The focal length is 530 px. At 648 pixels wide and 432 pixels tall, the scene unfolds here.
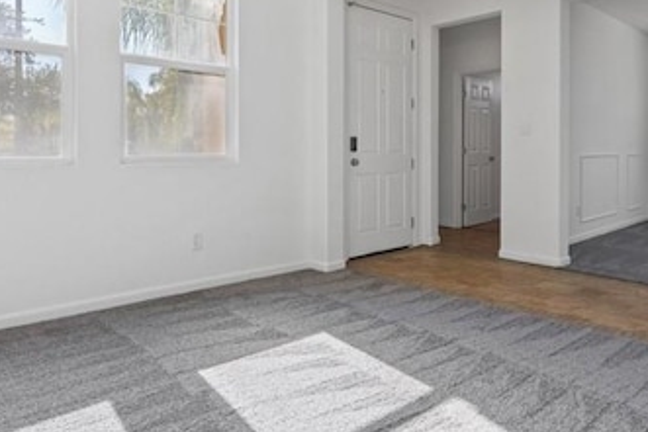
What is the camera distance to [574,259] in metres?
4.68

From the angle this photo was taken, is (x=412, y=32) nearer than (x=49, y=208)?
No

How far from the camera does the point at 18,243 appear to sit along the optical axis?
334cm

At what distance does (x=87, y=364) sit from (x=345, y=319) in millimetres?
1343

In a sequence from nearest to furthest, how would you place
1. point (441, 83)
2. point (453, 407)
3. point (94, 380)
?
point (453, 407) < point (94, 380) < point (441, 83)

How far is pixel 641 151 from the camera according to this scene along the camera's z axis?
6650 mm

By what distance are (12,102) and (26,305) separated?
1.18 m

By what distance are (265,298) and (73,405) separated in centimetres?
154

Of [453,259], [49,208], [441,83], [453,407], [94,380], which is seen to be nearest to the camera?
[453,407]

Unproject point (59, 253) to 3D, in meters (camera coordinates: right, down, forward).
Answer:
(-1.55, 0.19, 3.48)

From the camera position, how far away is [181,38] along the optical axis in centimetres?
384

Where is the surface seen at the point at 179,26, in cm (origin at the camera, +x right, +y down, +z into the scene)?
(-102, -138, 382)

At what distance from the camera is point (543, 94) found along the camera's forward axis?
4.42m

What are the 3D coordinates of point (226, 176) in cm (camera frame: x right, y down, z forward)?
(-71, -32, 412)

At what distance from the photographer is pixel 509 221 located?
4.86 meters

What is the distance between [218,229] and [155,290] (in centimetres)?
59

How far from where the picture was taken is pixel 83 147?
11.4ft

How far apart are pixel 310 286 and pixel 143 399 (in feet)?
5.89

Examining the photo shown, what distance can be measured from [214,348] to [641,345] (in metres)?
2.24

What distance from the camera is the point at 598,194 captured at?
5773 millimetres

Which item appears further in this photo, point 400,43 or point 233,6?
point 400,43

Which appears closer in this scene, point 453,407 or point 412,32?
point 453,407

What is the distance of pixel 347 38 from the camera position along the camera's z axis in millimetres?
4696
